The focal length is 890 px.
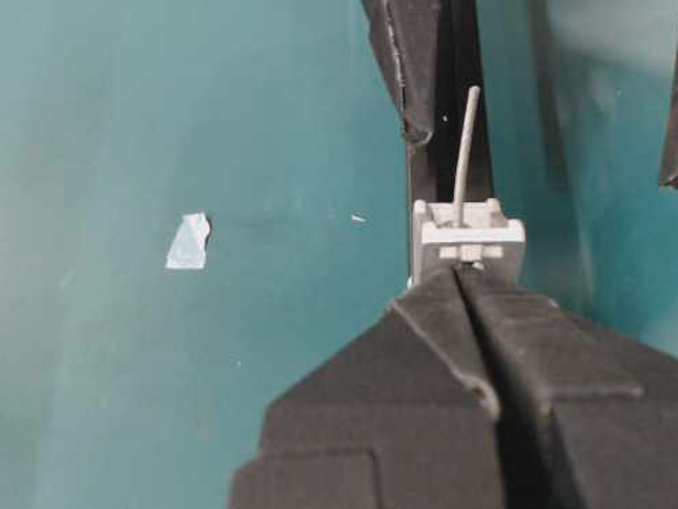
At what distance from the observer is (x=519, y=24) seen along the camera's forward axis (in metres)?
0.288

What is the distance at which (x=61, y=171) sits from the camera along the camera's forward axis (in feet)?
0.862

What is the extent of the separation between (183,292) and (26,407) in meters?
0.048

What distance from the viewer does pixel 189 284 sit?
0.238 m

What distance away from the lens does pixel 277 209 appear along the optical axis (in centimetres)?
25.0

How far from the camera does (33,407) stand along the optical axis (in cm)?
22.0

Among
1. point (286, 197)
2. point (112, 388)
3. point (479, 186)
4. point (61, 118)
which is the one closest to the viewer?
point (479, 186)

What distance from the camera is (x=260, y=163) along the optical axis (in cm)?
26.0

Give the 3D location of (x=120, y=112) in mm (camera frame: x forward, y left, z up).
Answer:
(275, 67, 43)

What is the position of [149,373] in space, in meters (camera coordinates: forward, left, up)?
(0.224, 0.047, -0.030)

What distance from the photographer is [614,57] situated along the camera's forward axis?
0.911 ft

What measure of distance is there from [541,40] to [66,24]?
0.155 metres

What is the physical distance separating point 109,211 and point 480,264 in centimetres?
12.0

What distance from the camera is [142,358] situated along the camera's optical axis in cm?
22.6

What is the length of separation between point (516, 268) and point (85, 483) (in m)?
0.111

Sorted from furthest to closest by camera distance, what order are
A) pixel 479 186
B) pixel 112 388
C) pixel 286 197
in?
pixel 286 197 → pixel 112 388 → pixel 479 186

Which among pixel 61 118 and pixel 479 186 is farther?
pixel 61 118

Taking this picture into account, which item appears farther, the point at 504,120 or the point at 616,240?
the point at 504,120

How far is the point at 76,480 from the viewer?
0.209 m

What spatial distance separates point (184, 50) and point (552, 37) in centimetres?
11.8

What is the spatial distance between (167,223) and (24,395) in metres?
0.059

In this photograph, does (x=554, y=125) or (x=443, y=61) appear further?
(x=554, y=125)

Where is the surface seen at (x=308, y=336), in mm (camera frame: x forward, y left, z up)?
(227, 8, -21)
